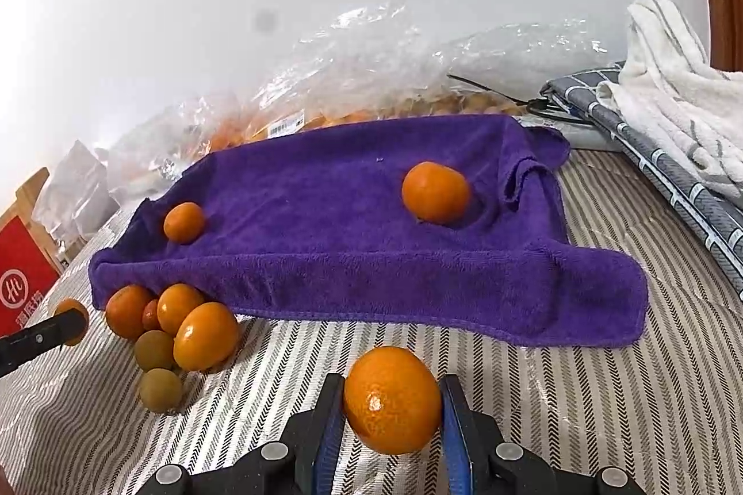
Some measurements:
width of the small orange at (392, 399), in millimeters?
About 30 mm.
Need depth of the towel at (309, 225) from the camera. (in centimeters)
About 25.1 cm.
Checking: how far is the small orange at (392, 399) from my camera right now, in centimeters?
About 10.0 cm.
